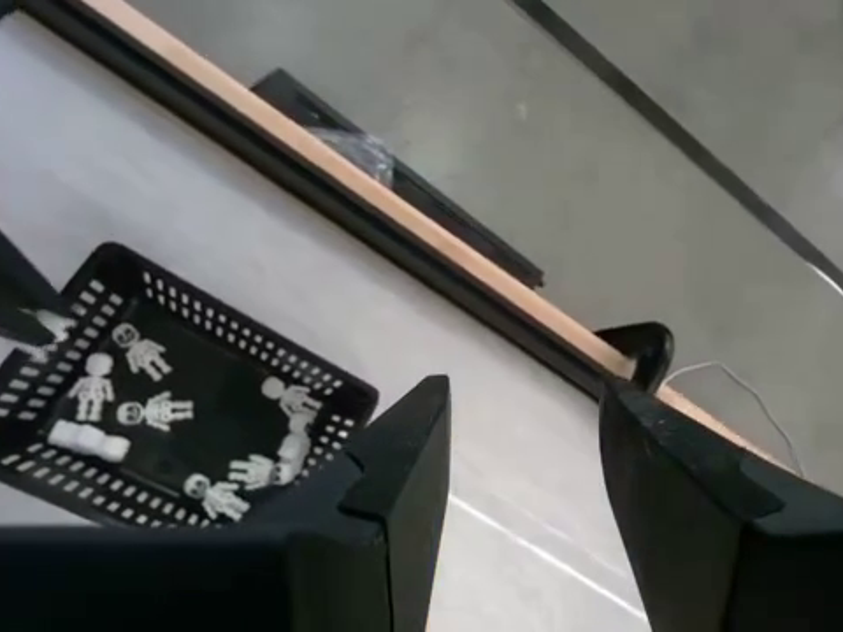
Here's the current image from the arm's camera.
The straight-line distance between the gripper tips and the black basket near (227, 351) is twenty-seven centimetres.
